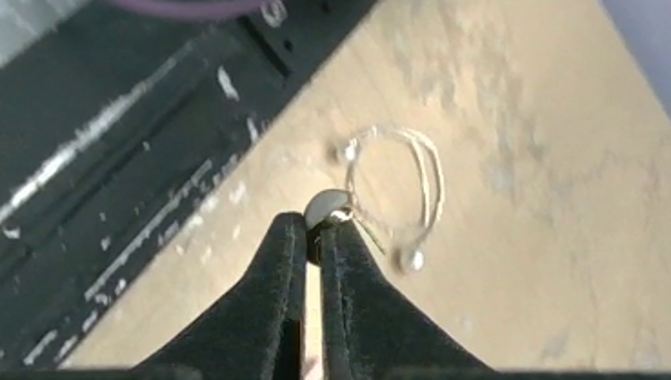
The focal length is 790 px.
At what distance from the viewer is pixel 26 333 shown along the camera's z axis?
0.326 metres

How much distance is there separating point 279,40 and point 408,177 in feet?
0.400

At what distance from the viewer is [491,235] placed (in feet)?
1.746

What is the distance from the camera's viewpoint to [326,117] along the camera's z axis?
0.457 m

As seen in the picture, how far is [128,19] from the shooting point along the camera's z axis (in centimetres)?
37.5

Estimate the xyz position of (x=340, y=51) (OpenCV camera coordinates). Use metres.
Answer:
(0.003, -0.083, 0.472)

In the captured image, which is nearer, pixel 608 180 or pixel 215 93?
pixel 215 93

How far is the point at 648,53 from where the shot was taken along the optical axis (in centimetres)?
75.2

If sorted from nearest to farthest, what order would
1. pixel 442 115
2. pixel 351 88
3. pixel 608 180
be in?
pixel 351 88 < pixel 442 115 < pixel 608 180

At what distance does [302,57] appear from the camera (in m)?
0.444

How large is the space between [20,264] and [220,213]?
4.11 inches

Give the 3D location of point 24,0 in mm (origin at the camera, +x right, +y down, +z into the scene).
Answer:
(-138, -84, 344)

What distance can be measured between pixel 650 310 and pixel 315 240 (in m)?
0.582

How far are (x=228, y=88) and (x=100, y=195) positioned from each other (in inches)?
3.64

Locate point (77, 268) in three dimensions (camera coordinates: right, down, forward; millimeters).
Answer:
(-113, 34, 345)

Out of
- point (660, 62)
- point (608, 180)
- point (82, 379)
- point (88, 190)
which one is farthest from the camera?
point (660, 62)

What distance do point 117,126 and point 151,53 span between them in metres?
0.042

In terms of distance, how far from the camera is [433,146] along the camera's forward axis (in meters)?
0.512

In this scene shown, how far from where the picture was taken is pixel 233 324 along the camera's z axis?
9.2 centimetres

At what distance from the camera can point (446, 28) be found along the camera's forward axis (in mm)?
541

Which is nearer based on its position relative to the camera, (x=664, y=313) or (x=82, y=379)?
(x=82, y=379)

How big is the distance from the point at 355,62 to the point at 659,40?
15.50 inches

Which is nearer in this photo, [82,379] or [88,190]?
[82,379]
